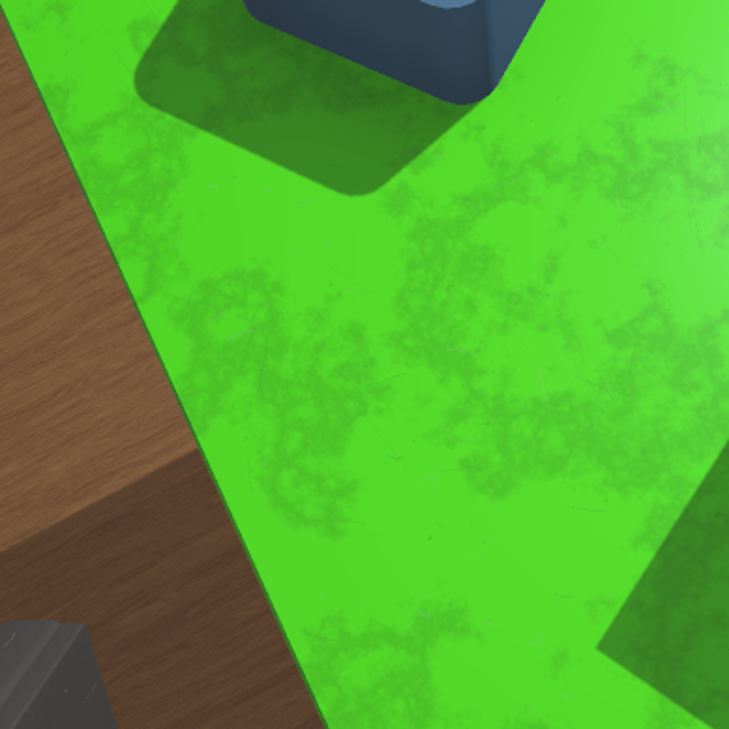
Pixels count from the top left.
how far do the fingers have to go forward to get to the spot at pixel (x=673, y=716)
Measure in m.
0.114 m
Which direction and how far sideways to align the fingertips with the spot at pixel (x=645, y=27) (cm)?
6.1 cm to the right
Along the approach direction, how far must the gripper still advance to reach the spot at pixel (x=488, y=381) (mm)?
188 mm
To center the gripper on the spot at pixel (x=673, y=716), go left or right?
right
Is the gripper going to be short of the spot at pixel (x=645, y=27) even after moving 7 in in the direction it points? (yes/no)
yes
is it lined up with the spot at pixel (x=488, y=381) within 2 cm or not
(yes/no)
no
